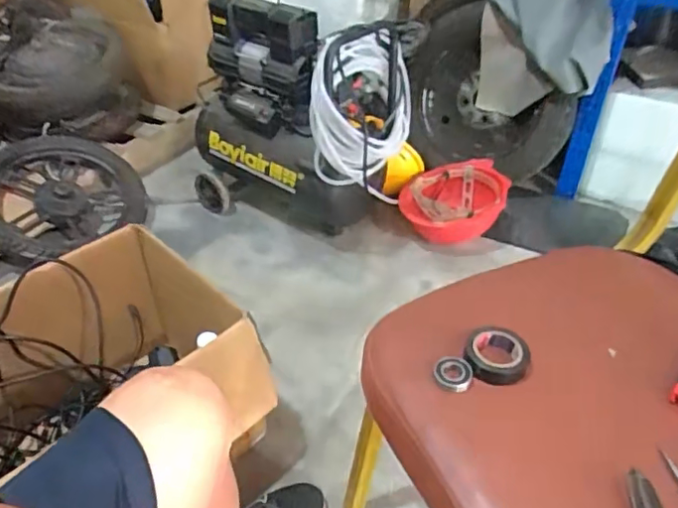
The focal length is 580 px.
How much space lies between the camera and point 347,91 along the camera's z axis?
3.833 feet

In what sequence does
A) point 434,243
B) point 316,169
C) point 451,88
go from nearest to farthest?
point 316,169
point 434,243
point 451,88

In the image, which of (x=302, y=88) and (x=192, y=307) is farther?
(x=302, y=88)

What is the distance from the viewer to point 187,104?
5.440ft

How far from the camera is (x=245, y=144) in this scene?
4.519 ft

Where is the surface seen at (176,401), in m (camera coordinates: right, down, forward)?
(-0.139, 0.125, 0.483)

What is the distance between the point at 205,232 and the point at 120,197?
0.762 ft

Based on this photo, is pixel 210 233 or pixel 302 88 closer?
pixel 302 88

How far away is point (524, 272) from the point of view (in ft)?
2.147

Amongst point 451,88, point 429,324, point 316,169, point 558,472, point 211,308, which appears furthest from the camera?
point 451,88

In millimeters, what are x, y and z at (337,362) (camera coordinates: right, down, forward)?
(-5, 202, 1068)

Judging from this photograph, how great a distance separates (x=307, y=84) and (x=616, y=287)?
782 mm

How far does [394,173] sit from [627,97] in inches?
21.03

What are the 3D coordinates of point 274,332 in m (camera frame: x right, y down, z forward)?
(-0.127, 0.154, 1.115)

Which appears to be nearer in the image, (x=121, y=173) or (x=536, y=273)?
(x=536, y=273)

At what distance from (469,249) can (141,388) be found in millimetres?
1001

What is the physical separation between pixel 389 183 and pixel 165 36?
0.728 metres

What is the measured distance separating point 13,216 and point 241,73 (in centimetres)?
63.0

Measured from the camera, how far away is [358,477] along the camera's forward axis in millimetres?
806

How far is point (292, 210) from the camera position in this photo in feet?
4.921

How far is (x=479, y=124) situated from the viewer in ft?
4.972

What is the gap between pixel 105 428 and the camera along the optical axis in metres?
0.448

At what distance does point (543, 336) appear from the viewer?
575 mm
